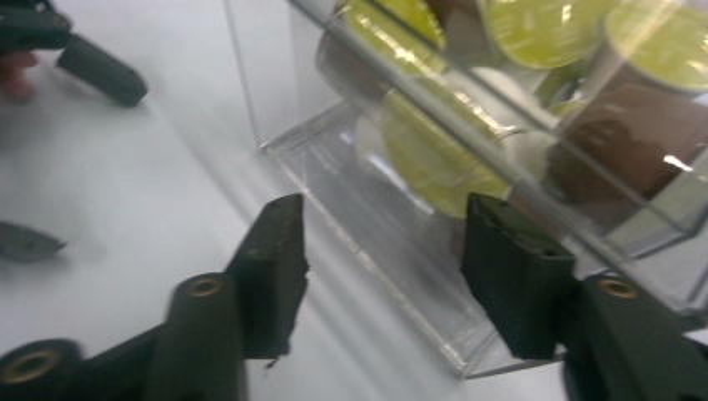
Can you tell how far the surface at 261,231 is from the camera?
8.1 centimetres
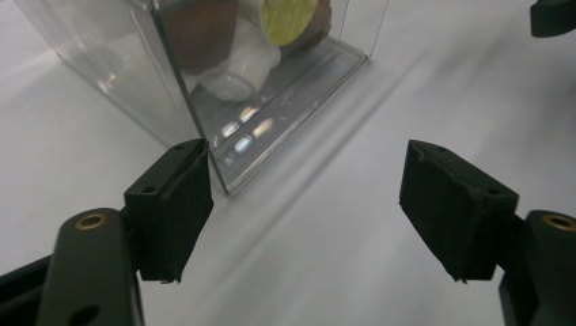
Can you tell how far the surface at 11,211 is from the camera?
16.4 centimetres
